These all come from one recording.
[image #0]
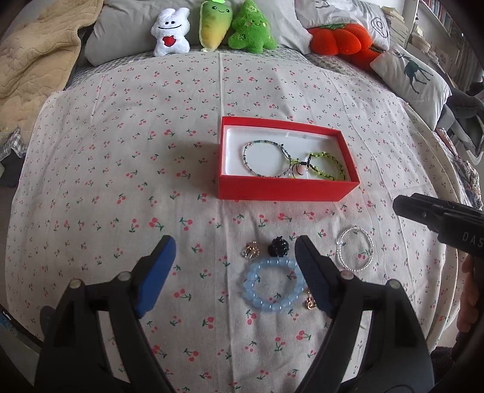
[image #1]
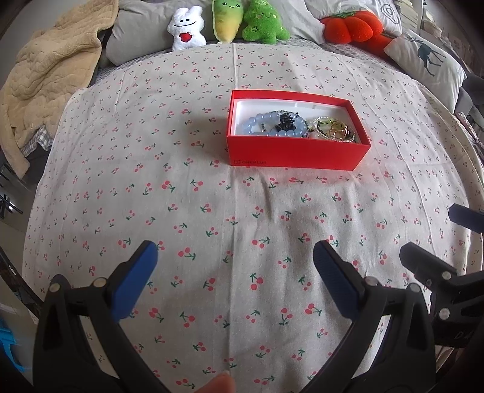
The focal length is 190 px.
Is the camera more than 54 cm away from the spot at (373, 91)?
No.
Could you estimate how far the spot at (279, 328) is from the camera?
Around 13.4 cm.
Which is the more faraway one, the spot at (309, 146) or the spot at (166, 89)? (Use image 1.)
The spot at (166, 89).
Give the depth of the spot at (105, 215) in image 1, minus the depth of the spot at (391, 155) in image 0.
-10.0 cm.
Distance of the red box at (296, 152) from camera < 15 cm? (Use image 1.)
No.
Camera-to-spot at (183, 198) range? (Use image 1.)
Around 21.3 cm.
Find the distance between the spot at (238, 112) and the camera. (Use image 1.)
Around 23.6 cm.
